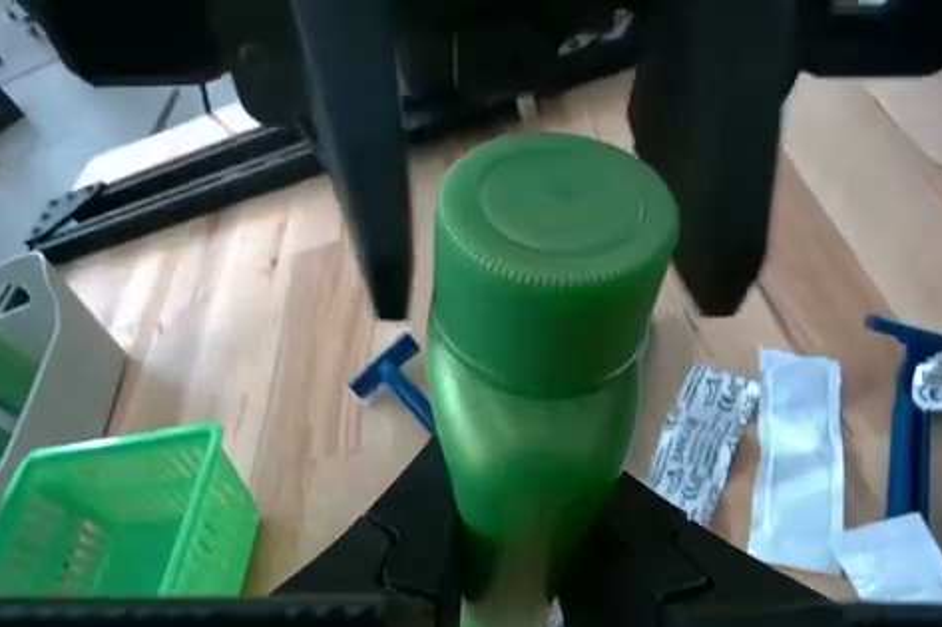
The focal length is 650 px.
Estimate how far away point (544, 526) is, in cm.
7.3
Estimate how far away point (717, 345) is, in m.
0.279
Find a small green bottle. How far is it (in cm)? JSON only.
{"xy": [542, 379], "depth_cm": 6.2}
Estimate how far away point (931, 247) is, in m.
0.274
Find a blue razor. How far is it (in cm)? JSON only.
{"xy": [389, 379], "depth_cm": 31.3}
